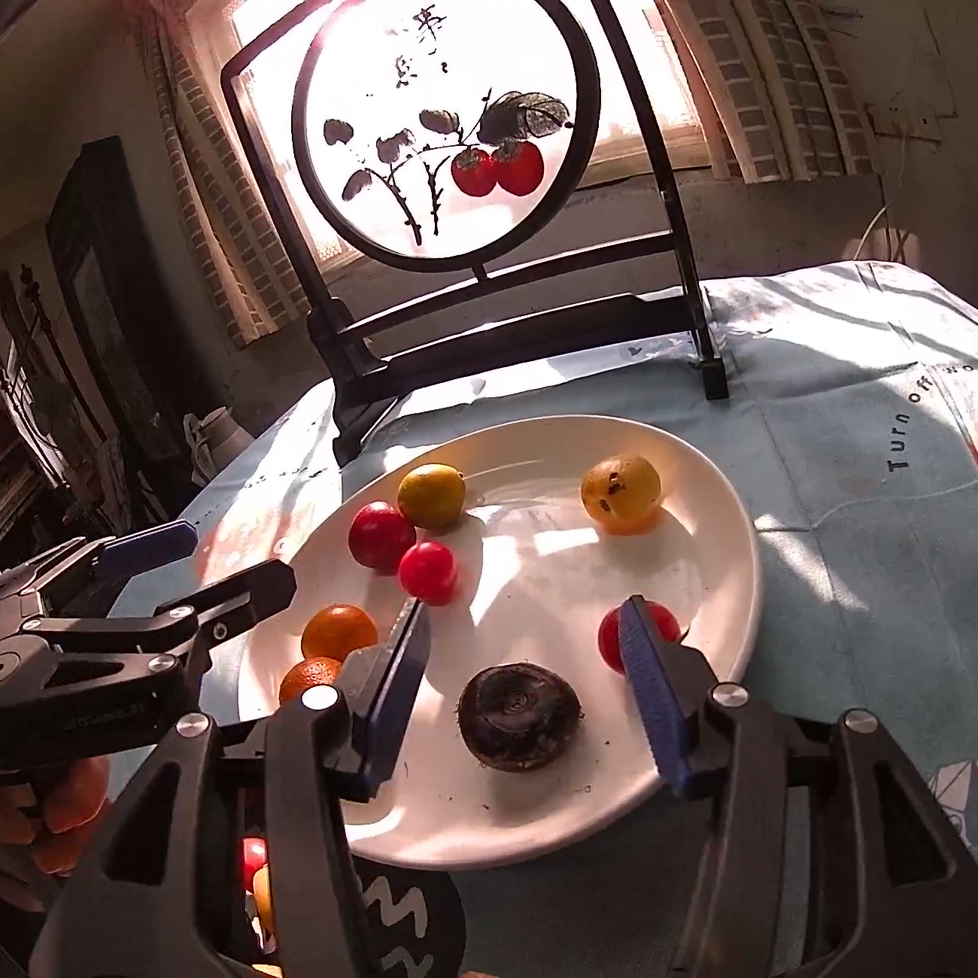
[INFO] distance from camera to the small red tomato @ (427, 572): 22.4cm
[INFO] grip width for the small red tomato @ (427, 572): 3.3cm
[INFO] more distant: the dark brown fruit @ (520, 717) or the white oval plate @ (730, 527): The white oval plate
